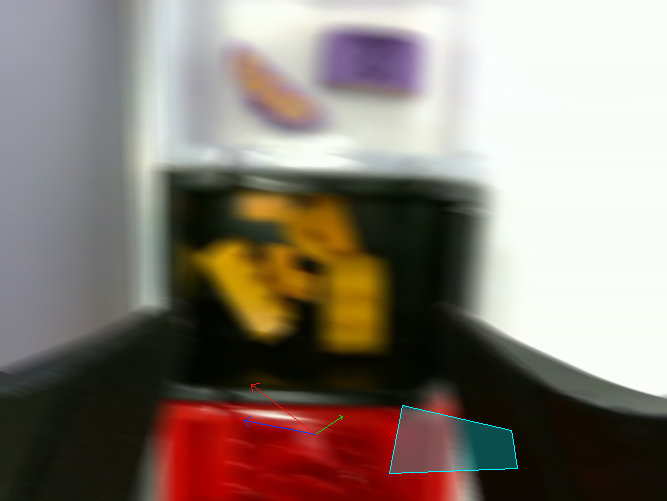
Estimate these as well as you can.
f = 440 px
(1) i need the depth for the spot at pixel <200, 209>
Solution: Looks like 10.1 in.
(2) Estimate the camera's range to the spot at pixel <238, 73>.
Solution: 9.8 in.
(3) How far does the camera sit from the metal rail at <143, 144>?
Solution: It's roughly 11.2 in from the lens.
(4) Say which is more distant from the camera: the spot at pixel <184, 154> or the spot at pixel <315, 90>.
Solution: The spot at pixel <315, 90>.
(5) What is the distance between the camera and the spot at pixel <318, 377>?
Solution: 9.6 in from the camera.
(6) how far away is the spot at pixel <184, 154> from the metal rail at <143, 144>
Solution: 3.7 in or so.
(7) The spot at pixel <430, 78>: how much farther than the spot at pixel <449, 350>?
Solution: By about 5.9 in.
